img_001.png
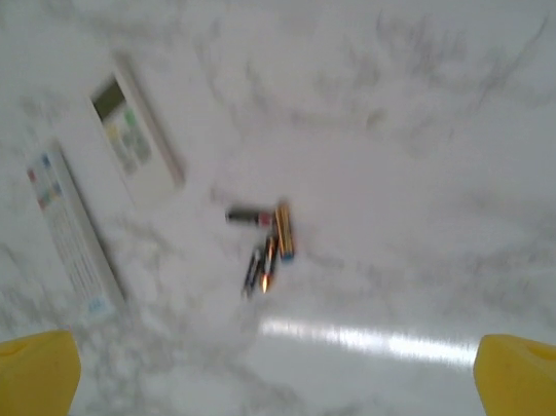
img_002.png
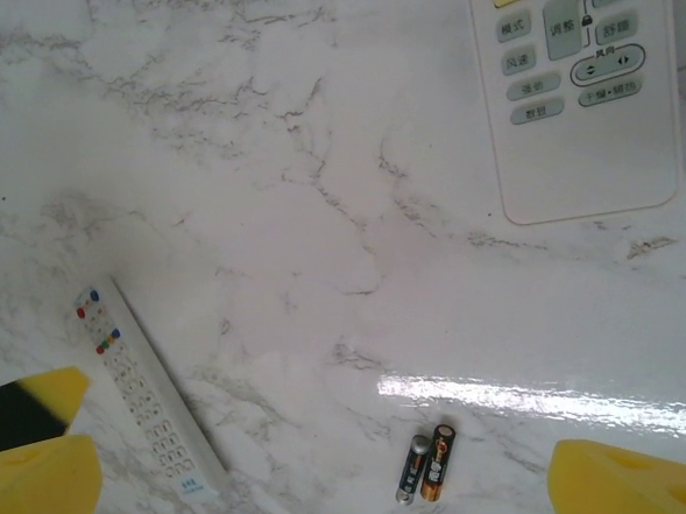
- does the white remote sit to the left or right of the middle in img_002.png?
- Left.
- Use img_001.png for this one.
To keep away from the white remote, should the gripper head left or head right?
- Right.
